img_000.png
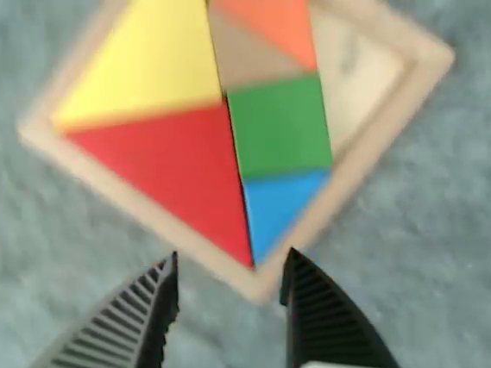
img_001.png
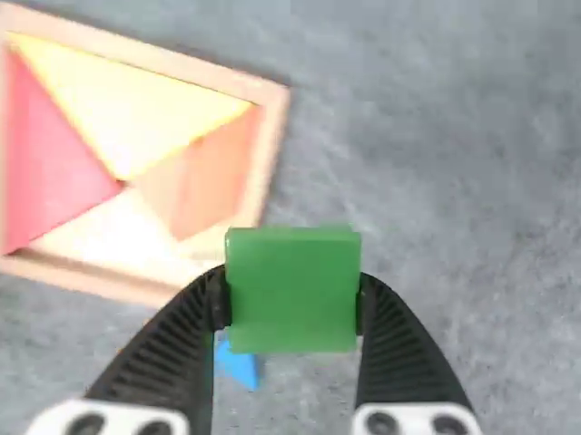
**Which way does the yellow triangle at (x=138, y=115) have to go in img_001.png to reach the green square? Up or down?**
Down.

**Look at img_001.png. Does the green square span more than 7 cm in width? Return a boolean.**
False

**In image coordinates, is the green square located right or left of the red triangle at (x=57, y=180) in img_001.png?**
Right.

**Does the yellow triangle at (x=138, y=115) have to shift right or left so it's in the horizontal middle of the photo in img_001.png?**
Right.

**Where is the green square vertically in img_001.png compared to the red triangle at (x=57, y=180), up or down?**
Down.

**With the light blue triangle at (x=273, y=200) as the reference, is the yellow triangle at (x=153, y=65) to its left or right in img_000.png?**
Left.

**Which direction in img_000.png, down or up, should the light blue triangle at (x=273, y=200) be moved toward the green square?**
Up.

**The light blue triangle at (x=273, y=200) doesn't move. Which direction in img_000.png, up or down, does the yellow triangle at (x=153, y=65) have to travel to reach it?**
Down.

